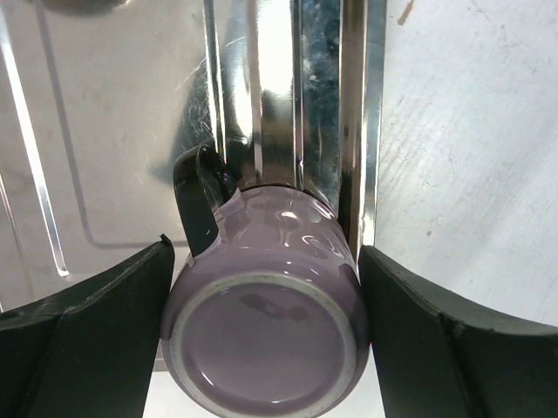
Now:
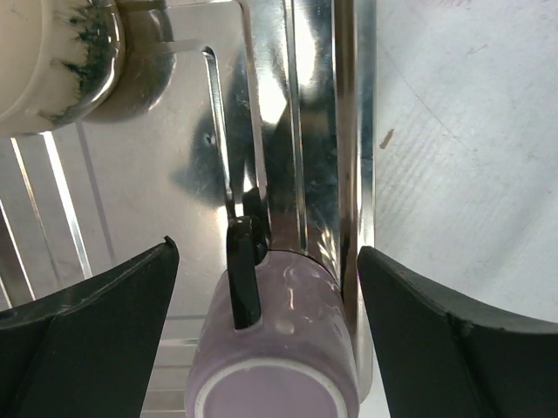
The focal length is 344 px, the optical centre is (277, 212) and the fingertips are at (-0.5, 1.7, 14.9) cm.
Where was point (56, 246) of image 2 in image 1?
[2, 148]
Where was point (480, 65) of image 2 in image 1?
out of view
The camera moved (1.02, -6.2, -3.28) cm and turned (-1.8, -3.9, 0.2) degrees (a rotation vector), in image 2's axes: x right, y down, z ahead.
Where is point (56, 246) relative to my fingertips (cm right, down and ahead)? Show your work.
In image 1: (2, 148)
Lens distortion: small
Corrected for the turn = (2, 148) rotated by (1.8, 3.9, -0.2) degrees = (37, 141)
Parallax in y = 141 - 246 = -105 px
Pixels from centre = 141 - 212 = -71 px
Depth = (focal length * move down - pixels from centre * move ahead) / parallax = (344 * (-6.2) - (-71) * (-3.28)) / (-105) = (-2132.8 - 232.88) / (-105) = -2365.68 / (-105) = 22.5 cm
Right of the camera = (x - centre x) * depth / focal length = (56 - 277) * 22.5 / 344 = -14.5 cm
Down from the camera = (y - centre y) * depth / focal length = (246 - 212) * 22.5 / 344 = 2.2 cm
From the fingertips = (right, down, depth) - fingertips = (-14.5, 2.2, 22.5) - (-0.5, 1.7, 14.9) = (-14.0, 0.5, 7.6) cm
Between the fingers? no
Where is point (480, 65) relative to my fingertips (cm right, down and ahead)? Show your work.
In image 1: out of view, so can't triangulate
Estimated depth ~ 18.4 cm
Right of the camera ~ 11.1 cm
Down from the camera ~ -8.0 cm
From the fingertips = (right, down, depth) - fingertips = (11.1, -8.0, 18.4) - (-0.5, 1.7, 14.9) = (11.6, -9.7, 3.5) cm
Between the fingers? no
